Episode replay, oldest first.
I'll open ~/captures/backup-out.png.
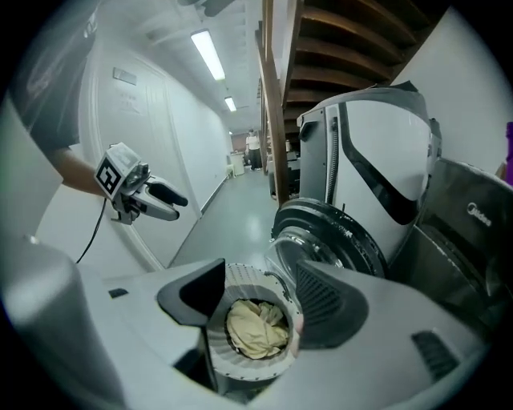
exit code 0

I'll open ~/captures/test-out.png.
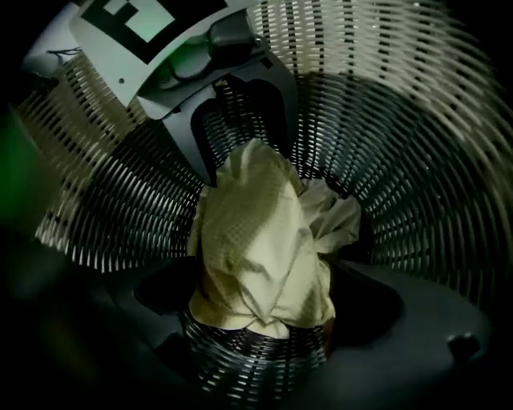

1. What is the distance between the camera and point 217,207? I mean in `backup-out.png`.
2140 millimetres
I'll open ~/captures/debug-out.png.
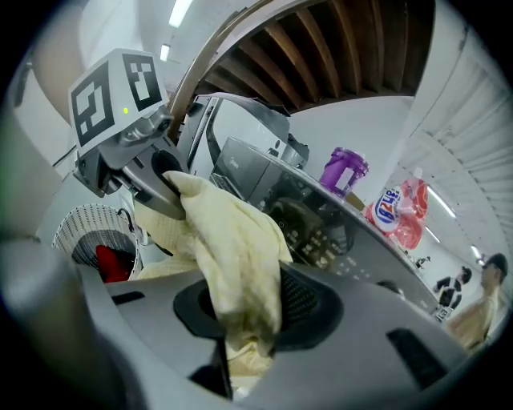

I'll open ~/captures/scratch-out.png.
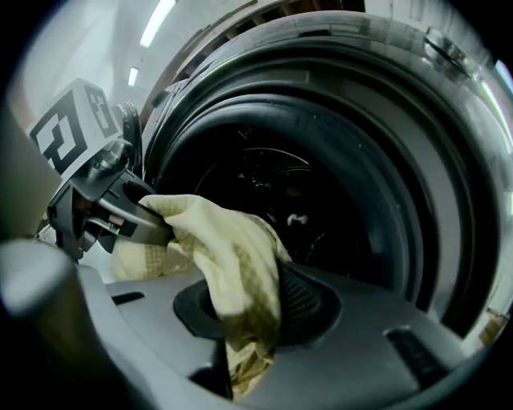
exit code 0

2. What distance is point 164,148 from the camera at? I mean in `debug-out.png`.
119 millimetres
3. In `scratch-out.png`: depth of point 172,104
423 millimetres
